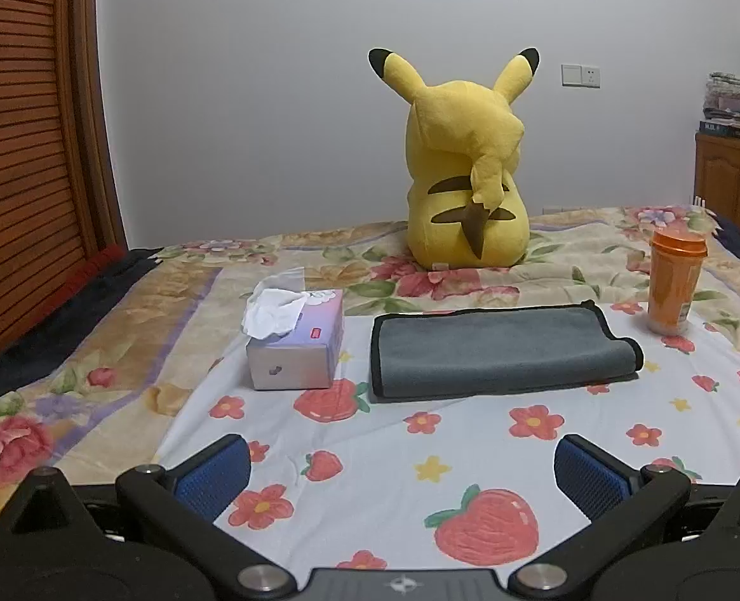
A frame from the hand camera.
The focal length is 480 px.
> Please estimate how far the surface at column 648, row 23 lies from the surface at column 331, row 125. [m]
They're about 1.40 metres apart.
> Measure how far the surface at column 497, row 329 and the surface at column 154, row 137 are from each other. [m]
approx 1.72 metres
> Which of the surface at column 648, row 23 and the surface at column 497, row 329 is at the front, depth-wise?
The surface at column 497, row 329 is the nearer one.
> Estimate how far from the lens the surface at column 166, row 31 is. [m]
Maybe 1.56 metres.
